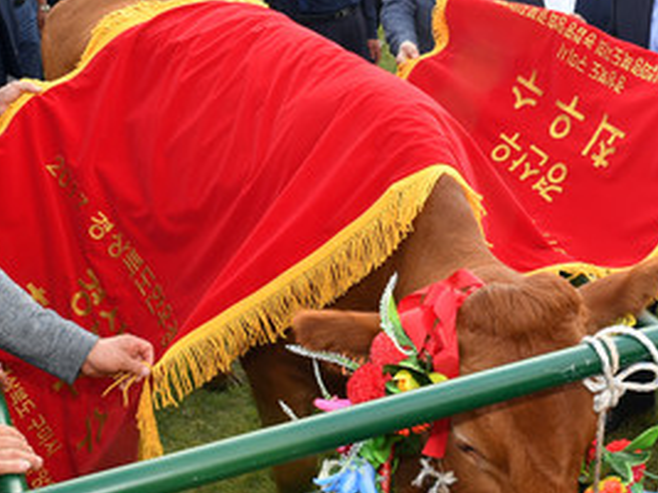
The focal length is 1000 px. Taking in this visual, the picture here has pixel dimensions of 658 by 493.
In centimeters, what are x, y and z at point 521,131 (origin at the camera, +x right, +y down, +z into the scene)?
(70, -42, 362)

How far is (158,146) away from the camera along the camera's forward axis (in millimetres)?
3668

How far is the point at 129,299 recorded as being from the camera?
143 inches

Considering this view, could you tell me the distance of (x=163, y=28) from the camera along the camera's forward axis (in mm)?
4132

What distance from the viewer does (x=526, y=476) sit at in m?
2.02

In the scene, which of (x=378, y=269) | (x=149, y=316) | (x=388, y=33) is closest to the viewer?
(x=378, y=269)

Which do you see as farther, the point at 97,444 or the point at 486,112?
the point at 486,112

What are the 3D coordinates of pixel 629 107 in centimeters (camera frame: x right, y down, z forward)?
(102, -47, 333)

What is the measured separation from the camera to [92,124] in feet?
12.4

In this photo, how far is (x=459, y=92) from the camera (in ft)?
12.5

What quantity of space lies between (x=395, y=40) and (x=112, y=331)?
2.14 meters

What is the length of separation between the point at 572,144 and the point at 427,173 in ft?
3.32

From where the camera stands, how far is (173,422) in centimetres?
455

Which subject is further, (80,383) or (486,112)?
(486,112)

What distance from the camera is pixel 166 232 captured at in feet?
11.6

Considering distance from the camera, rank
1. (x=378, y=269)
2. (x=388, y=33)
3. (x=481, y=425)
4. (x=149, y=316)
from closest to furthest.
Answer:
1. (x=481, y=425)
2. (x=378, y=269)
3. (x=149, y=316)
4. (x=388, y=33)

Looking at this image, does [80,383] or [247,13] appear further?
[247,13]

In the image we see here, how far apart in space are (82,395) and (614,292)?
5.45ft

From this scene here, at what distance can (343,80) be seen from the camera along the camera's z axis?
319 centimetres

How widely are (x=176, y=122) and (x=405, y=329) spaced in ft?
5.96

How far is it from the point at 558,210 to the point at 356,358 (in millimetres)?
1447

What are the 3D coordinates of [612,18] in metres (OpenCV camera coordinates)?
(1.14, -0.92, 3.97)

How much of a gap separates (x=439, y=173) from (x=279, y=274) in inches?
20.1
